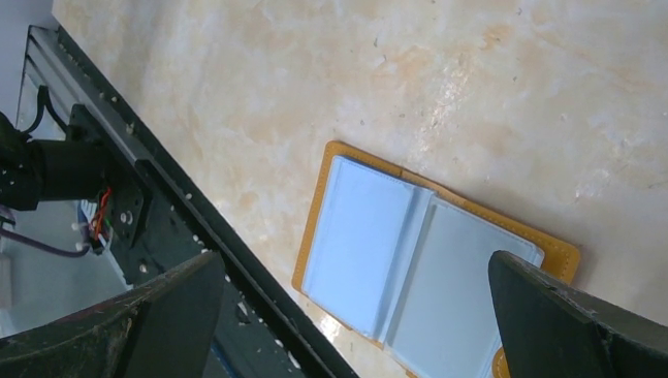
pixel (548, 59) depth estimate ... 193 millimeters
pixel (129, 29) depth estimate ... 465 millimeters
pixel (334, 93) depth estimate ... 281 millimeters
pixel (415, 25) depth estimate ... 239 millimeters
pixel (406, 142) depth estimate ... 246 millimeters
